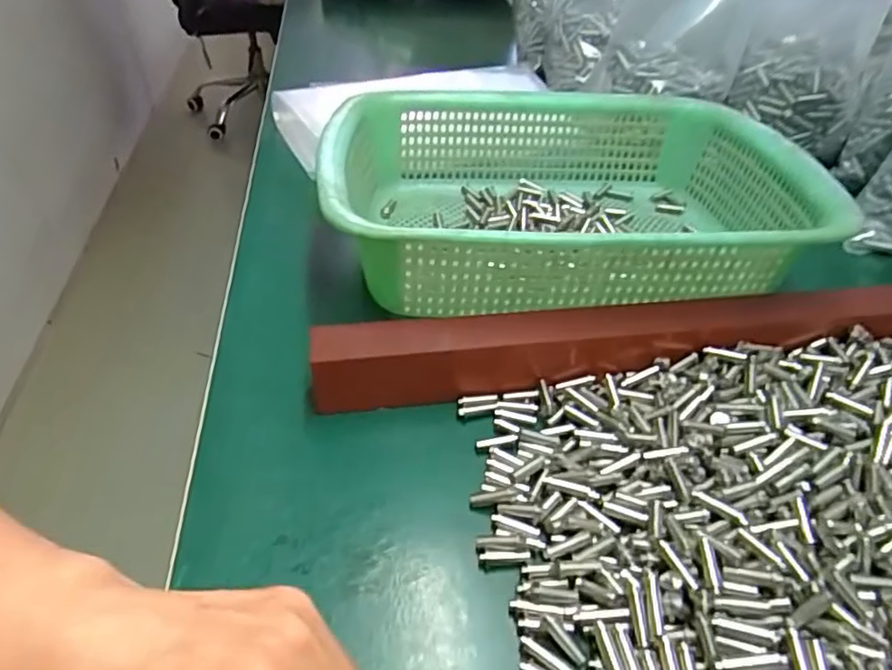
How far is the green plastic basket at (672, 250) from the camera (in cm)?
40.2
